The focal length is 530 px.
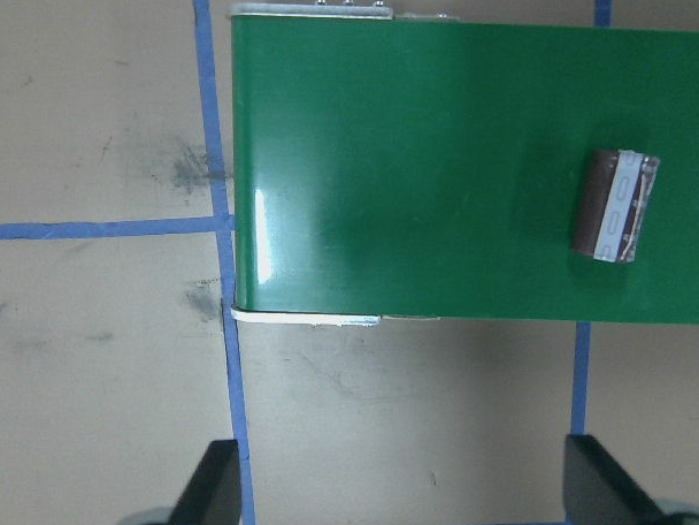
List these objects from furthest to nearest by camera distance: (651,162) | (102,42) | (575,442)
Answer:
(102,42)
(651,162)
(575,442)

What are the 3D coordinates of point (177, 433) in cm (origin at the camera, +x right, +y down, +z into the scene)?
(-12.3, 12.2, 38.4)

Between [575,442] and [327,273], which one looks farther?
[327,273]

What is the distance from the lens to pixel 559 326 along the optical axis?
360mm

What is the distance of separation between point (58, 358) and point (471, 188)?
0.303 meters

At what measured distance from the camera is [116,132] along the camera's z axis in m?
0.339

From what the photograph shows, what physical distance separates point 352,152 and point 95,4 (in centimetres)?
19.2

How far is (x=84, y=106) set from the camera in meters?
0.336

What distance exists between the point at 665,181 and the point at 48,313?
388 millimetres

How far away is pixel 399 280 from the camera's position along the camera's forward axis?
0.282m

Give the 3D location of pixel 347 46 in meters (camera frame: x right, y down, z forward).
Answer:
(-0.001, -0.106, 0.259)

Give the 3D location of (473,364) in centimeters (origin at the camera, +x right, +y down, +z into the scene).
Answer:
(8.6, 7.0, 36.8)

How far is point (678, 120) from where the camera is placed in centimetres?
26.5

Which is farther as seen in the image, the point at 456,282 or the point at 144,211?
the point at 144,211

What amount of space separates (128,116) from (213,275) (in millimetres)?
114

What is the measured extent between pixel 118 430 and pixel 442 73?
32.4cm

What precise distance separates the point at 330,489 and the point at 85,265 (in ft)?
0.766

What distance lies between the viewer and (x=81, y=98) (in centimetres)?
33.5

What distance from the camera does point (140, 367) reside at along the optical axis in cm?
37.4

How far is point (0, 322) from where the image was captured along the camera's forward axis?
1.210ft

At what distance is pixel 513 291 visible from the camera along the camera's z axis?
0.282 metres

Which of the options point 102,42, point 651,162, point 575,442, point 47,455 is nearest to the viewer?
point 575,442
